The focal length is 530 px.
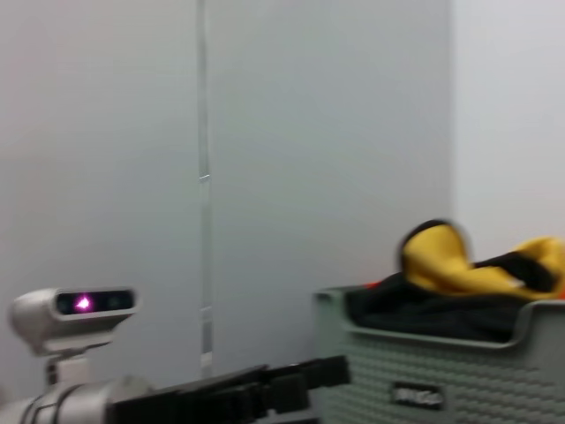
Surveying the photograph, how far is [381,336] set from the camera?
0.530 meters

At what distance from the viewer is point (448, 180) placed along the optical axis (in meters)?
0.881

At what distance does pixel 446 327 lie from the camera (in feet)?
1.592

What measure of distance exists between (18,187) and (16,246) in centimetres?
7.4

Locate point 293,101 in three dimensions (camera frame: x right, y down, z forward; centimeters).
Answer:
(0.7, -16.8, 79.1)

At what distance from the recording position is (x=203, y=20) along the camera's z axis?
75.0 centimetres

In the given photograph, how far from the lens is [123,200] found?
71.3 centimetres

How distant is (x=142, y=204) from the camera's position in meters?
0.720

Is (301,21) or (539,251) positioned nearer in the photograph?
(539,251)

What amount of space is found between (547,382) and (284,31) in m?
0.583

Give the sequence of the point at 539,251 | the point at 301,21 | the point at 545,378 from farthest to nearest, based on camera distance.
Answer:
the point at 301,21
the point at 539,251
the point at 545,378

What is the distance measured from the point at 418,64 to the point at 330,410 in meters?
0.556

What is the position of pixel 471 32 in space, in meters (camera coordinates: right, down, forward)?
(0.288, -0.286, 0.848)

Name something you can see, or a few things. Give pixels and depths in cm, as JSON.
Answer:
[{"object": "towel", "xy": [450, 260], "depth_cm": 55.9}]

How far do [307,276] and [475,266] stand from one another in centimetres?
29.1

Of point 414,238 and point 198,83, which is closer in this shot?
point 414,238

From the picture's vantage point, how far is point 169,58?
73.6 cm

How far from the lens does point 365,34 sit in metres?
0.833
